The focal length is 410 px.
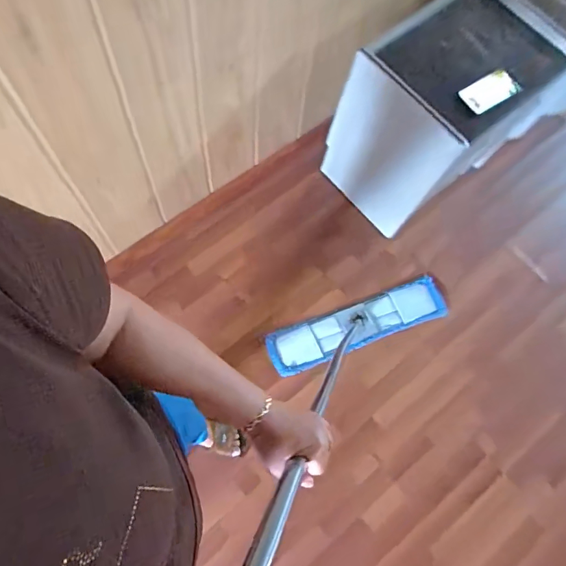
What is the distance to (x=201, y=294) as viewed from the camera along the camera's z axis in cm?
134.7

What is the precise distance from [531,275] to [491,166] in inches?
16.08

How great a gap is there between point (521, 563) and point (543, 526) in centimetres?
12.6

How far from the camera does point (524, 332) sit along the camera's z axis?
4.746 feet

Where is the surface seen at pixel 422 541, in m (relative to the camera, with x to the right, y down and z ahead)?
(0.404, 0.762, 1.189)

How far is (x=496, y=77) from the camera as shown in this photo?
44.46 inches

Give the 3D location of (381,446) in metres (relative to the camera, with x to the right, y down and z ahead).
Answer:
(0.297, 0.503, 1.249)

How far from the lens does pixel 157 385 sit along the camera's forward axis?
401 millimetres

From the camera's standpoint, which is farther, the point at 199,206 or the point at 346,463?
the point at 199,206

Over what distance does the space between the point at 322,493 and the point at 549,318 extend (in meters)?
0.957

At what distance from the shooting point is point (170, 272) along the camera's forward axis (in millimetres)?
1371

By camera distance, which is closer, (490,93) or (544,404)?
(490,93)

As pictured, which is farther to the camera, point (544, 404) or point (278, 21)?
point (544, 404)

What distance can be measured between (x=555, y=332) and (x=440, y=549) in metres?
0.803

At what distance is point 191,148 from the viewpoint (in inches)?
44.51

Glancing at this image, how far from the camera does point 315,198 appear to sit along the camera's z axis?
150.3 cm

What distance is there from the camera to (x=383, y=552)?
1116 mm

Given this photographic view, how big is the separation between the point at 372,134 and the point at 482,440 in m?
0.999

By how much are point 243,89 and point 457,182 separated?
890mm

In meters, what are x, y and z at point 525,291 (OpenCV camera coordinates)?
(0.809, 0.035, 1.477)

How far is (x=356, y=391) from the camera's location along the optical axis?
4.379 feet
